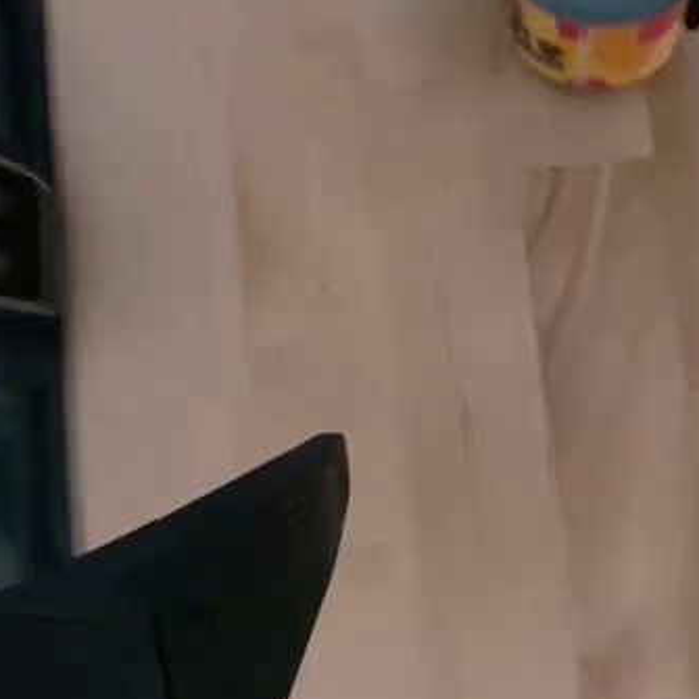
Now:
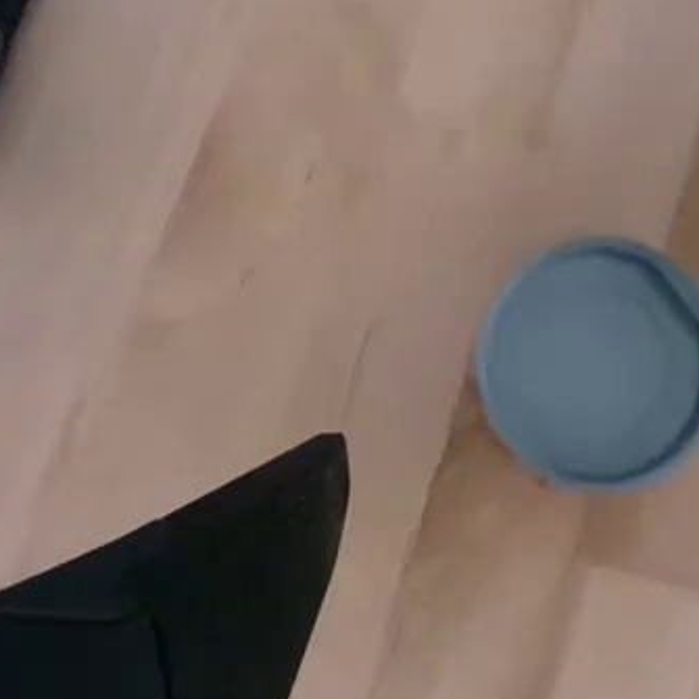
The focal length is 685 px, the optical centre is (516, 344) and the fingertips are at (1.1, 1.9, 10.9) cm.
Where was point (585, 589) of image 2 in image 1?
out of view
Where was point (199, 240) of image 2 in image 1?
[271, 277]
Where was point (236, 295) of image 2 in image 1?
[321, 303]
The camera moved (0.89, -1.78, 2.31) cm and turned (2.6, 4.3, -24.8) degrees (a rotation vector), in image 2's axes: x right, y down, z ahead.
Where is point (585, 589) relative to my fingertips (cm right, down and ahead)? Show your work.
In image 1: out of view, so can't triangulate
Estimated depth ≈ 19.4 cm
Right of the camera = (x - centre x) × depth / focal length = (585 - 516) × 19.4 / 685 = 2.0 cm
Down from the camera = (y - centre y) × depth / focal length = (589 - 344) × 19.4 / 685 = 6.9 cm
From the fingertips = (right, down, depth) - fingertips = (2.0, 6.9, 19.4) - (1.1, 1.9, 10.9) = (0.9, 5.0, 8.5) cm
If I closed now, would that point be between the fingertips? no
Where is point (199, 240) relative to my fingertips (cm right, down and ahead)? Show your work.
In image 1: (271, 277)
Lens distortion: small
With the camera's turn undone = (271, 277) rotated by (-2.6, -4.3, 24.8) degrees = (261, 196)
Disparity in x = 261 - 199 = 62 px
Pixels from centre = 261 - 516 = -255 px
Depth = (focal length × move right - pixels from centre × move ahead) / disparity = (685 × 0.89 - (-255) × 2.31) / 62 = (609.65 - (-589.05)) / 62 = 1198.7 / 62 = 19.3 cm
Right of the camera = (x - centre x) × depth / focal length = (199 - 516) × 19.3 / 685 = -8.9 cm
Down from the camera = (y - centre y) × depth / focal length = (240 - 344) × 19.3 / 685 = -2.9 cm
From the fingertips = (right, down, depth) - fingertips = (-8.9, -2.9, 19.3) - (1.1, 1.9, 10.9) = (-10.0, -4.8, 8.4) cm
If I closed now, would that point be between the fingertips? no
